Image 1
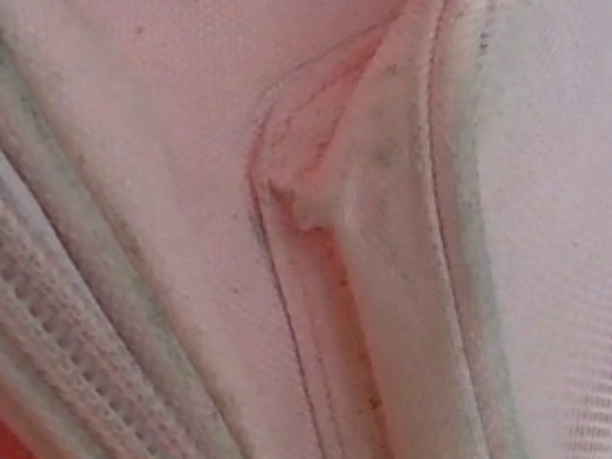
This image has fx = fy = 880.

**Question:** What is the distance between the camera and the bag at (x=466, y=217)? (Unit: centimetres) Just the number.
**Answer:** 10.2

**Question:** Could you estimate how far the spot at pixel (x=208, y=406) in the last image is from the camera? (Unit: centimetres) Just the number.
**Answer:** 7.6

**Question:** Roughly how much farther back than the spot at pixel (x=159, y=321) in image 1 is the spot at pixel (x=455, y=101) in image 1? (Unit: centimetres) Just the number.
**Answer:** 2.9

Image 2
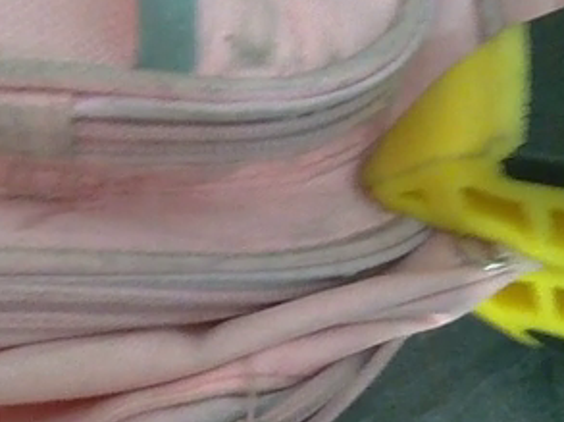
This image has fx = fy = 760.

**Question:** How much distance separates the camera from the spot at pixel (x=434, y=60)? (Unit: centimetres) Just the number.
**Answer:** 17.1

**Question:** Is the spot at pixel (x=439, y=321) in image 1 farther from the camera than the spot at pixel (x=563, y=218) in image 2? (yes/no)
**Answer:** no

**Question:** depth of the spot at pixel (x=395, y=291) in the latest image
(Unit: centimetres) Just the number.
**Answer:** 13.3

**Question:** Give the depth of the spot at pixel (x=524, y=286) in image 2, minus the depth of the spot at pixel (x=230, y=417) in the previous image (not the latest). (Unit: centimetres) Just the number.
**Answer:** 6.4

